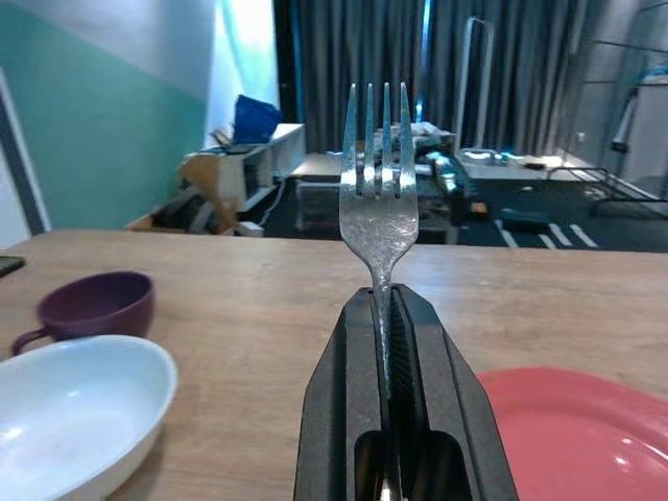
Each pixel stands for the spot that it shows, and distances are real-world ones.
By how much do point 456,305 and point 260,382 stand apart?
22.9 cm

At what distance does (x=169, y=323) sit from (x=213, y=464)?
0.644 ft

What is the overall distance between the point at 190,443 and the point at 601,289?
0.46 metres

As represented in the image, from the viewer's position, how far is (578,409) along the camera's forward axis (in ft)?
1.00

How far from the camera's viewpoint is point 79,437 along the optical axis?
29.1cm

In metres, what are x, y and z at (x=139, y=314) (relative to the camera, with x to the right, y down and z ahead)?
(-0.161, 0.056, 0.345)

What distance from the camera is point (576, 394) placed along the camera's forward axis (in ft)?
1.03

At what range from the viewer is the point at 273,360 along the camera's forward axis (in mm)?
382

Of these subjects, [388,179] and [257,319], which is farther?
[257,319]

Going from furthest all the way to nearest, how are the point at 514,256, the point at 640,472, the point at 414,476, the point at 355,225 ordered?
the point at 514,256, the point at 640,472, the point at 355,225, the point at 414,476

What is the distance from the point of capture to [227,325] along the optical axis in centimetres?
43.5

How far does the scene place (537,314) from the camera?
0.44 m

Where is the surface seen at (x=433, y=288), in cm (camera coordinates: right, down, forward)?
(11.6, 5.0, 49.6)

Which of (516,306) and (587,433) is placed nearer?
(587,433)

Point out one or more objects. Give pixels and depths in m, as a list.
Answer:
- fork [381,199]: 0.129 m

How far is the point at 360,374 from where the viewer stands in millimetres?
72

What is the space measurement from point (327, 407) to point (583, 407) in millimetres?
312

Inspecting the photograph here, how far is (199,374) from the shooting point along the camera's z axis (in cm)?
36.1
